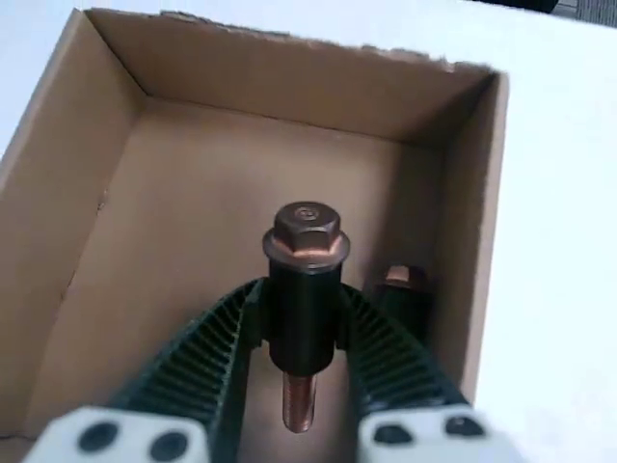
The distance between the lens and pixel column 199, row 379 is 9.2 centimetres.
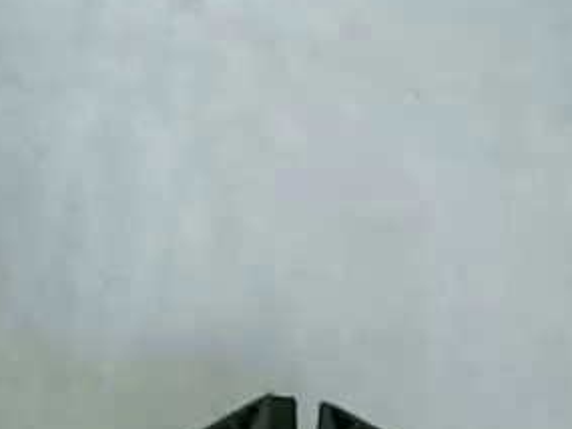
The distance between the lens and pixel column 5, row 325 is 17.0 centimetres.
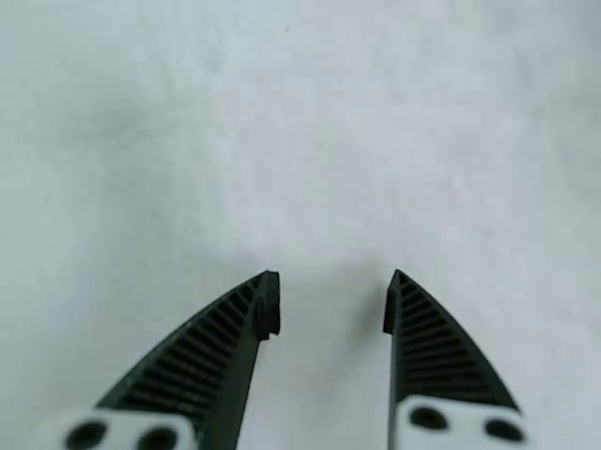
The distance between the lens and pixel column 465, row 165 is 13.6 centimetres.
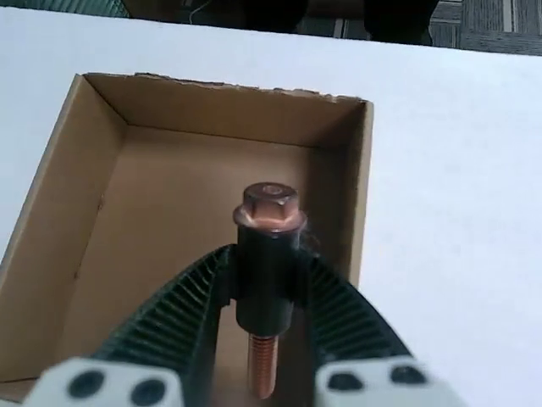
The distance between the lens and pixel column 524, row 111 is 23.3 centimetres.
